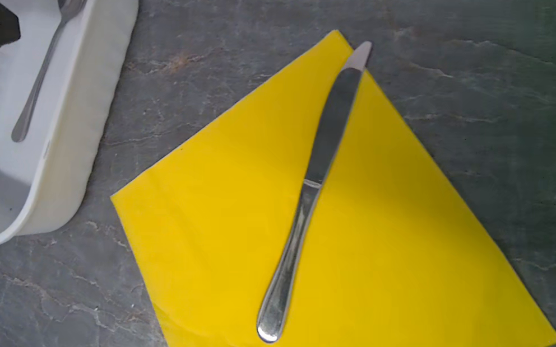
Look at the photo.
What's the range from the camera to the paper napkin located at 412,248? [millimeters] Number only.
237
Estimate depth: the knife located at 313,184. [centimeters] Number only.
25.2
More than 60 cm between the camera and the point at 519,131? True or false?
false
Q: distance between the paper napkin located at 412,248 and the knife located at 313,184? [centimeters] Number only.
6.4
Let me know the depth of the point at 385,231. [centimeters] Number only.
24.1
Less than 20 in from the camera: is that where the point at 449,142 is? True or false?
true
